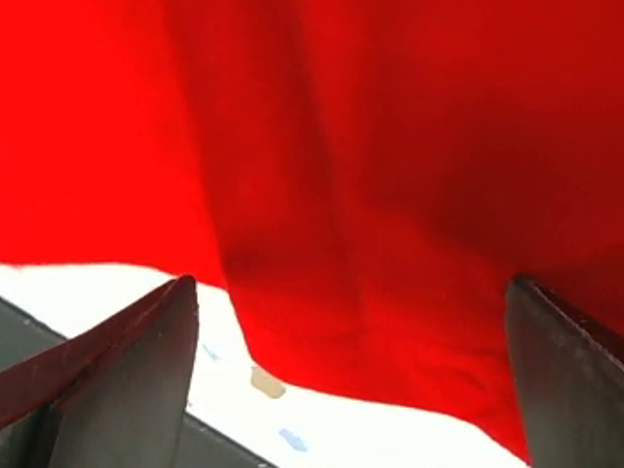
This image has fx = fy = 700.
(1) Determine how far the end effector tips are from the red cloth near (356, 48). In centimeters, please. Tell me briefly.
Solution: It's 5.4 cm.
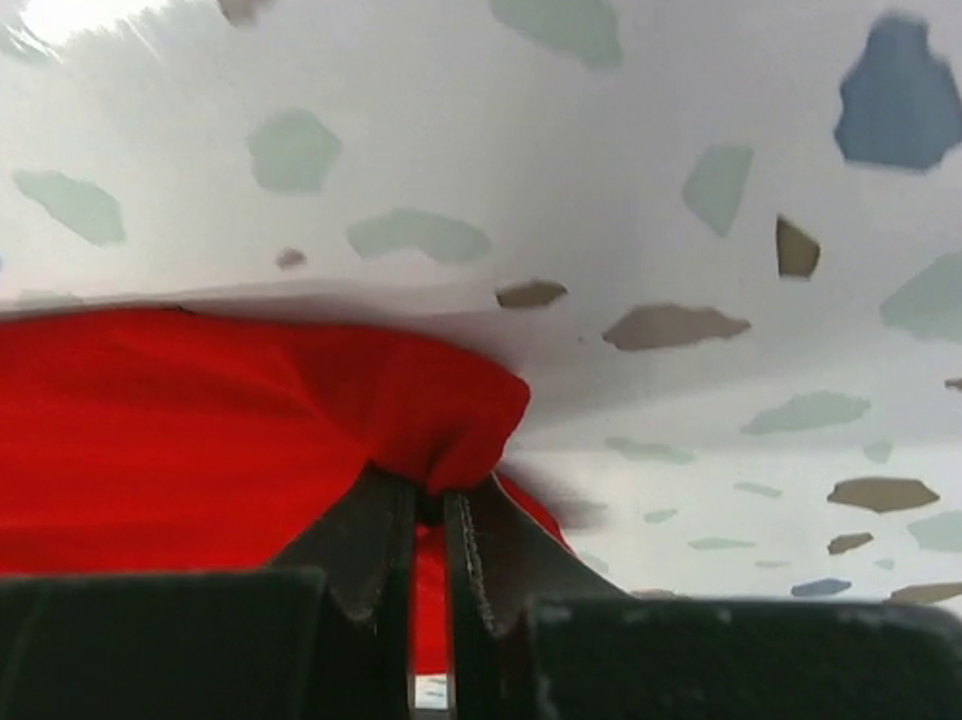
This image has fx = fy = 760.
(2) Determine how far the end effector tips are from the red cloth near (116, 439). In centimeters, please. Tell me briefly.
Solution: It's 6.0 cm.
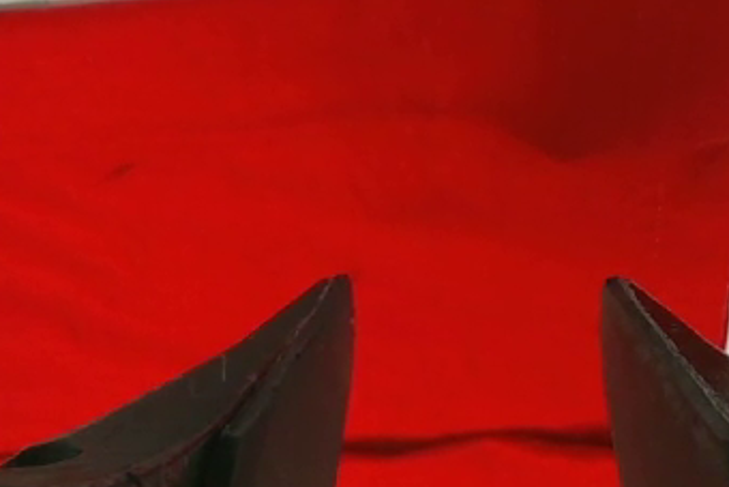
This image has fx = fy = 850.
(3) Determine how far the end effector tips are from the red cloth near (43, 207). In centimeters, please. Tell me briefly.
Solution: It's 12.5 cm.
